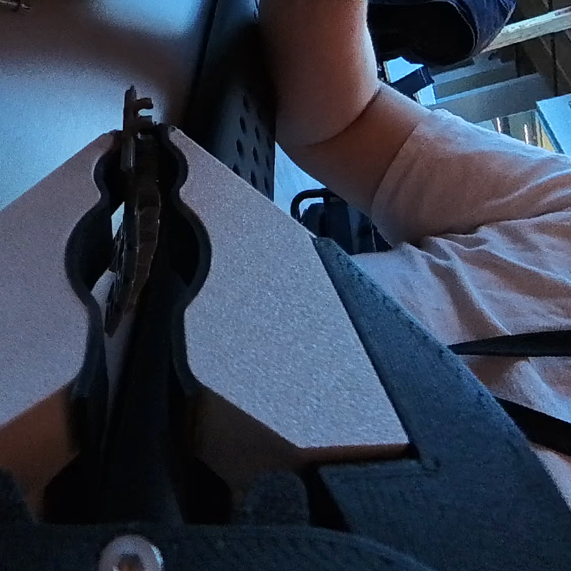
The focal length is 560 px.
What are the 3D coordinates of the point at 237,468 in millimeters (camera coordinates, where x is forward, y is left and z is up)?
(76, 7, -22)

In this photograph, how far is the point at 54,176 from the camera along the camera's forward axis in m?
0.10

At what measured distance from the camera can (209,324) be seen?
8.1cm

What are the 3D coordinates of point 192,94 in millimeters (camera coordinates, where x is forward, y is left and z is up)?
(303, 54, 109)

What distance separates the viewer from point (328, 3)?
32.2 cm

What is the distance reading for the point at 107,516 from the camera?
0.528ft

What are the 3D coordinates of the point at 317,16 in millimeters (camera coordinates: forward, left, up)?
(335, -19, 167)

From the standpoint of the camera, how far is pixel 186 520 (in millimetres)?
177

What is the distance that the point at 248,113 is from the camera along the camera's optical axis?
327mm

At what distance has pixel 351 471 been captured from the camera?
0.230ft

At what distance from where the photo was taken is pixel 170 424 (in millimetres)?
181

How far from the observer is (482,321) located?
1.262 ft
